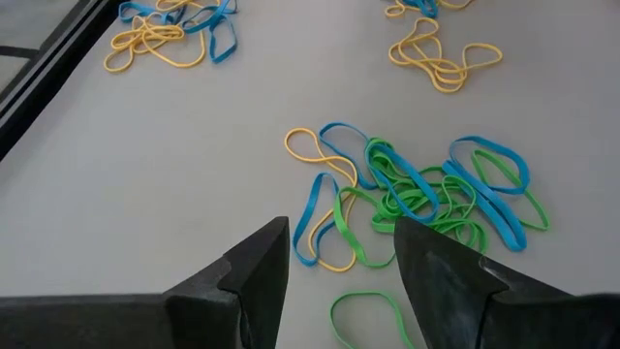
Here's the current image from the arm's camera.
The range from the camera to the surface at [444, 60] is 32.4 cm.
The range from the camera to the surface at [134, 111] is 30.7 cm.
The distance from the camera to the surface at [366, 234] minus the distance to the surface at [258, 266] comes out to 16.8 cm.
